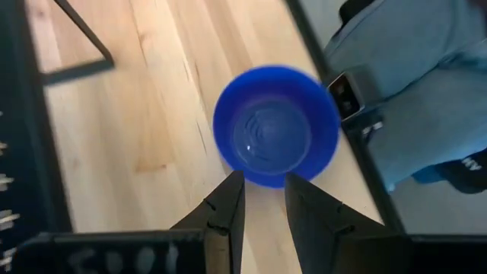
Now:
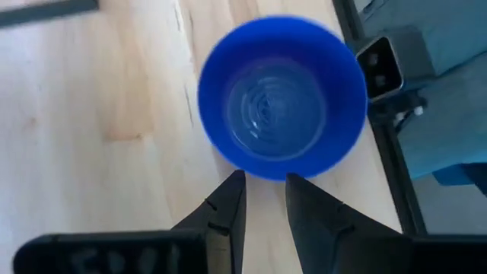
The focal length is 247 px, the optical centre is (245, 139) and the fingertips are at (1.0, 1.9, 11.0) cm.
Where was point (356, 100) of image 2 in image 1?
[330, 120]
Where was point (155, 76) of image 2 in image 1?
[173, 117]
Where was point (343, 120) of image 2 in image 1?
[323, 137]
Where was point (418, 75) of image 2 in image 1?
[372, 100]
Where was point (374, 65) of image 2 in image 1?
[342, 93]
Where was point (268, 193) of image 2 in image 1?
[268, 199]
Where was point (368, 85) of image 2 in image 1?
[339, 109]
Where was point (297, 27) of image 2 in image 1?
[282, 74]
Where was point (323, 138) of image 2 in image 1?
[310, 152]
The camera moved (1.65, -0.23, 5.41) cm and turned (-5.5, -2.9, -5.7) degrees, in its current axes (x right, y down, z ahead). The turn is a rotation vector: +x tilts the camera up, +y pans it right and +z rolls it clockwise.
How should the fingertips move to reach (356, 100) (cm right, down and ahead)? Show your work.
Match in image 1: (330, 120)
Lens distortion: small
Corrected for the turn = (330, 120) rotated by (5.5, 2.9, 5.7) degrees = (348, 105)
Shift in x = 348 - 356 = -8 px, too small to triangulate
Depth by eye ≈ 17.7 cm
Right of the camera = (x - centre x) · depth / focal length = (356 - 245) · 17.7 / 247 = 8.0 cm
Down from the camera = (y - centre y) · depth / focal length = (100 - 139) · 17.7 / 247 = -2.8 cm
Offset = (right, down, depth) - fingertips = (8.0, -2.8, 17.7) - (1.0, 1.9, 11.0) = (7.0, -4.7, 6.7) cm
If I closed now, would that point be between the fingertips? no
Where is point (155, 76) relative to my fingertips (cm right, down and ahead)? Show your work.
Match in image 1: (173, 117)
Lens distortion: small
Corrected for the turn = (173, 117) rotated by (5.5, 2.9, 5.7) degrees = (189, 87)
Shift in x = 189 - 155 = 34 px
Pixels from centre = 189 - 245 = -56 px
Depth = (focal length · move right - pixels from centre · move ahead) / shift = (247 · 1.65 - (-56) · 5.41) / 34 = (407.55 - (-302.96)) / 34 = 710.51 / 34 = 20.9 cm
Right of the camera = (x - centre x) · depth / focal length = (155 - 245) · 20.9 / 247 = -7.6 cm
Down from the camera = (y - centre y) · depth / focal length = (76 - 139) · 20.9 / 247 = -5.3 cm
Offset = (right, down, depth) - fingertips = (-7.6, -5.3, 20.9) - (1.0, 1.9, 11.0) = (-8.6, -7.2, 9.9) cm
If I closed now, would that point be between the fingertips? no
